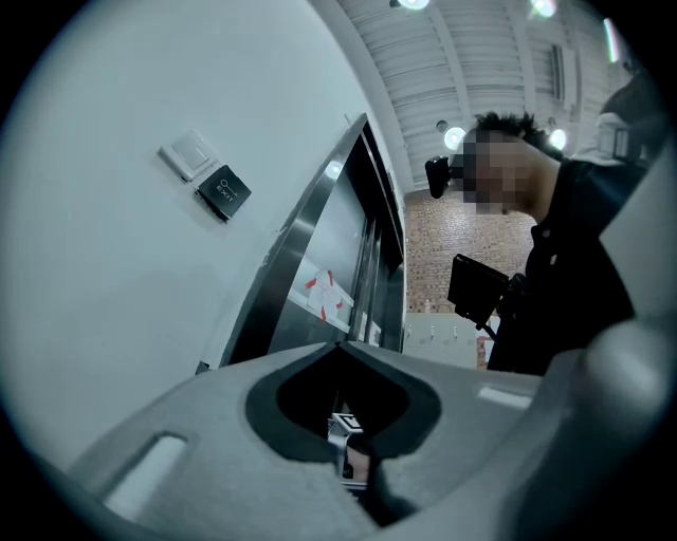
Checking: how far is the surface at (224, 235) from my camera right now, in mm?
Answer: 282 mm
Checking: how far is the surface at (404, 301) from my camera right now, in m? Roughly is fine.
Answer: 2.15 m
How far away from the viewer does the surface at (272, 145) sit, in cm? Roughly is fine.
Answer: 39 cm
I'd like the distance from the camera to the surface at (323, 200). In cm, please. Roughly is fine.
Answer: 53 cm
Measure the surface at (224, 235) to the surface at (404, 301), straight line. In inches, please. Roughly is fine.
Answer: 89 in
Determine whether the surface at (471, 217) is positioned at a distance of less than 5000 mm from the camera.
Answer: yep
